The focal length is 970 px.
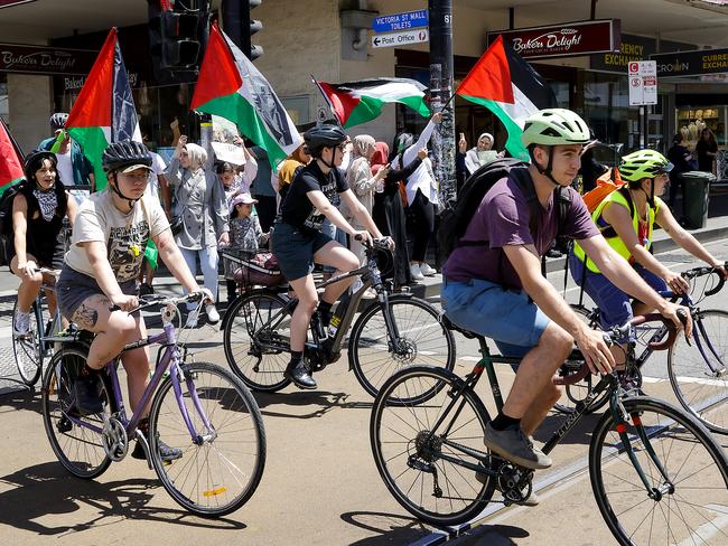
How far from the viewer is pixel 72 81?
19.7m

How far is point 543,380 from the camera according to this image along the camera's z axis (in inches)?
156

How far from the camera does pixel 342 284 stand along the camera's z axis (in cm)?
691

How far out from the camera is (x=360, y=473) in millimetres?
5320

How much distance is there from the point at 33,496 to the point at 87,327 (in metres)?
0.96

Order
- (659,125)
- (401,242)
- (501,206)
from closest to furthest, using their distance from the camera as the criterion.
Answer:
(501,206) → (401,242) → (659,125)

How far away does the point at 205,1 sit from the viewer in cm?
1000

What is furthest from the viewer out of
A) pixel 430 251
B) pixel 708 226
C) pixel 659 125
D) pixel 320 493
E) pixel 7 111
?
pixel 659 125

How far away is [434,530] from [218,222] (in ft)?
21.2

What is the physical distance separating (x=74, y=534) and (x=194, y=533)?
1.91 ft

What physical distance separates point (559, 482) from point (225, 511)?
1727 millimetres

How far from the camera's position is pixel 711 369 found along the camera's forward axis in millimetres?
5988

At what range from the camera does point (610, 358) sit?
3.76 m

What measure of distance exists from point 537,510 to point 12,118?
63.3ft

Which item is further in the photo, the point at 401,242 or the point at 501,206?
the point at 401,242

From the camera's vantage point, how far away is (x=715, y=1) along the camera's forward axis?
2028 cm

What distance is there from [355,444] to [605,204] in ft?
6.88

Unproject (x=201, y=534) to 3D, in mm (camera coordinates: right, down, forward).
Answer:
(-754, 1211, 4480)

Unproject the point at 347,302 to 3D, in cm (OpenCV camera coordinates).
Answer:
(-12, 21, 694)

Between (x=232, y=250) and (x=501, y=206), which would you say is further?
(x=232, y=250)

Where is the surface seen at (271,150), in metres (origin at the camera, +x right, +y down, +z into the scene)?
(-0.89, -1.18, 9.32)

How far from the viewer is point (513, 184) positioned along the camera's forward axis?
409 centimetres
